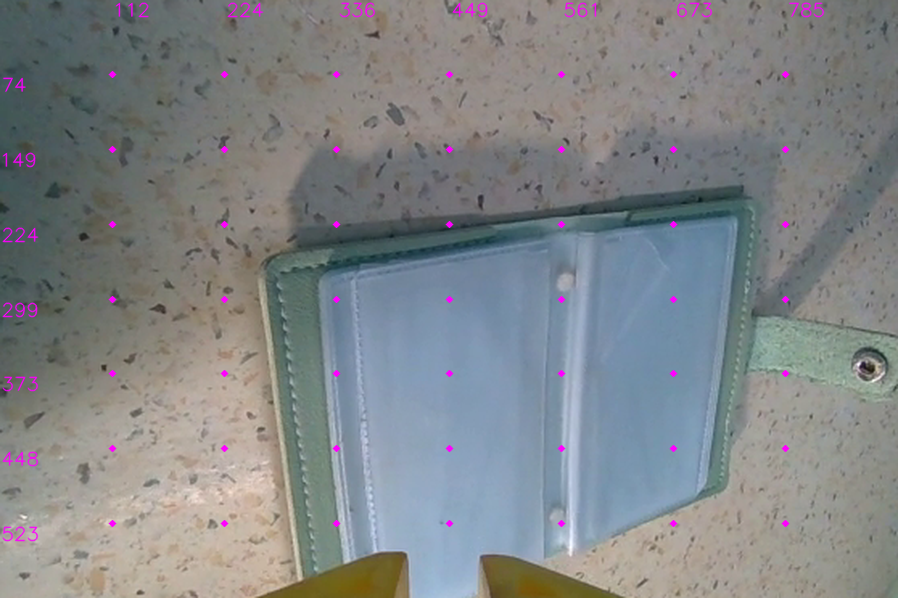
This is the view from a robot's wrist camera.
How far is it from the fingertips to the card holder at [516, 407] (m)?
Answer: about 0.076 meters
